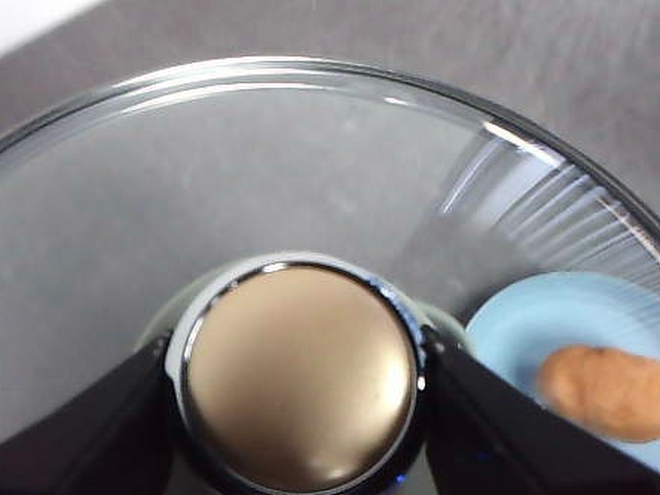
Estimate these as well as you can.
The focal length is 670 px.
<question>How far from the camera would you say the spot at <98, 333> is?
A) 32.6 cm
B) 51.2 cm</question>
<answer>B)</answer>
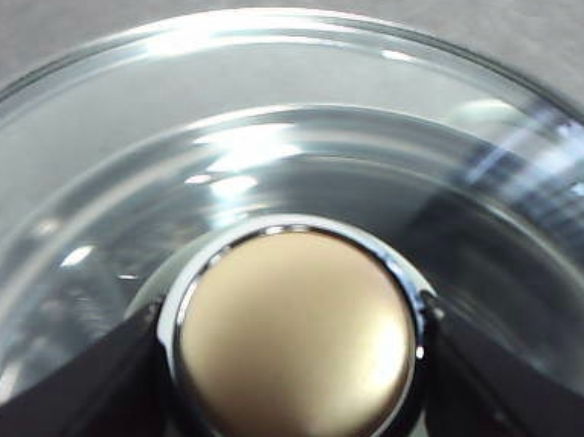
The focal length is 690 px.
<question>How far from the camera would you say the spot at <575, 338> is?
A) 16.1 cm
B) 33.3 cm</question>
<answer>A)</answer>
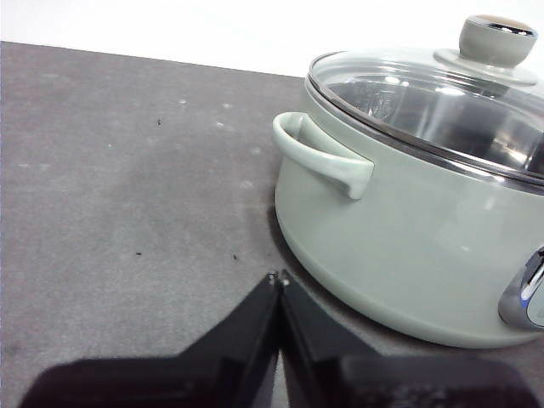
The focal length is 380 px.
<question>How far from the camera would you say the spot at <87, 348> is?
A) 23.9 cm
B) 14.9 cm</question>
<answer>A)</answer>
